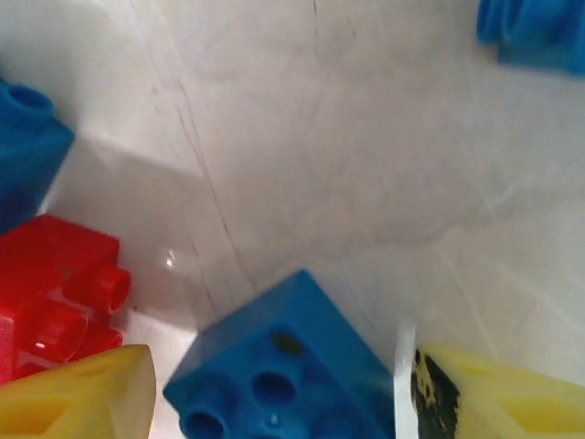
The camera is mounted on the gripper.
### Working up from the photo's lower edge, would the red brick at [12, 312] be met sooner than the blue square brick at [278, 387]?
no

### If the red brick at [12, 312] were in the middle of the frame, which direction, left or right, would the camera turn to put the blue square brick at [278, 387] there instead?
right

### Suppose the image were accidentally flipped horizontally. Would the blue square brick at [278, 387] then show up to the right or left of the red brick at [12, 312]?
left

